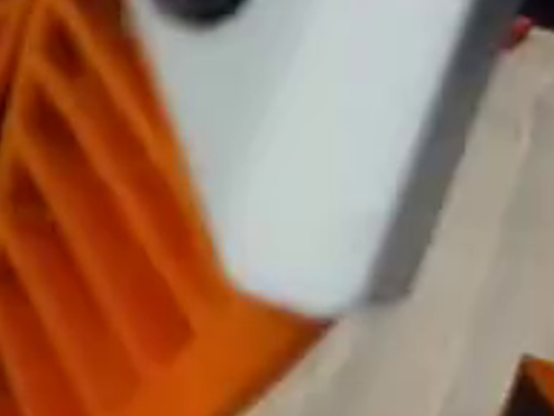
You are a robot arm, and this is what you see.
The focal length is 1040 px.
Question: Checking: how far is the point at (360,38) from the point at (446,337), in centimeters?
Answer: I'd say 43.1 centimeters.

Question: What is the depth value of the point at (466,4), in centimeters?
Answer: Somewhere near 11.1 centimeters.

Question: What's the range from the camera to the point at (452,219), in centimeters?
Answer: Approximately 63.8 centimeters.

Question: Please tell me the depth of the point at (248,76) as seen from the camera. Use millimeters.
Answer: 115 millimeters, roughly.

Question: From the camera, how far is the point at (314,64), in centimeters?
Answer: The point at (314,64) sits about 11.3 centimeters away.

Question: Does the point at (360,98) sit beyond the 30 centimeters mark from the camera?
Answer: no

